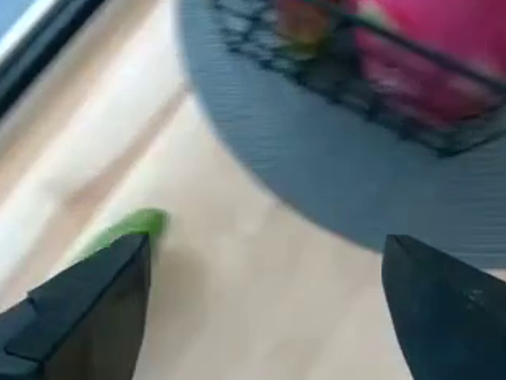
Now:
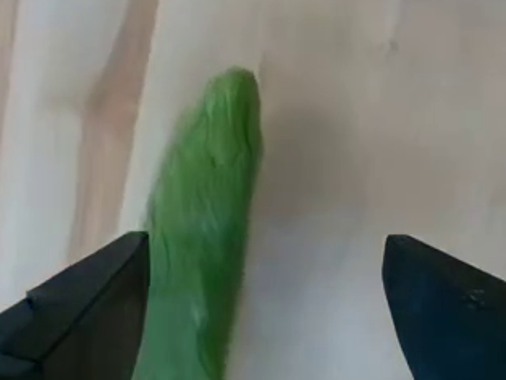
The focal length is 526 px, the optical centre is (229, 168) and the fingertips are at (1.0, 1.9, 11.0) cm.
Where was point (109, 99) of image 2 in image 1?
[81, 202]
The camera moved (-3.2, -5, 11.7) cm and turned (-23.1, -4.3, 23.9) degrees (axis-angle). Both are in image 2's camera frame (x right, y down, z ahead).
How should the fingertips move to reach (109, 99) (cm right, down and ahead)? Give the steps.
Match in image 1: (81, 202)
Lens distortion: small
With the camera's turn undone = (81, 202) rotated by (23.1, 4.3, -23.9) degrees = (100, 42)
Parallax in y = 42 - 99 = -57 px
Pixels from centre = 42 - 168 = -126 px
Depth = (focal length * move down - pixels from centre * move ahead) / parallax = (526 * (-5) - (-126) * 11.7) / (-57) = (-2630 - (-1474.2)) / (-57) = -1155.8 / (-57) = 20.3 cm
Right of the camera = (x - centre x) * depth / focal length = (109 - 229) * 20.3 / 526 = -4.6 cm
Down from the camera = (y - centre y) * depth / focal length = (99 - 168) * 20.3 / 526 = -2.7 cm
Offset = (right, down, depth) - fingertips = (-4.6, -2.7, 20.3) - (1.0, 1.9, 11.0) = (-5.6, -4.6, 9.3) cm
Between the fingers? no
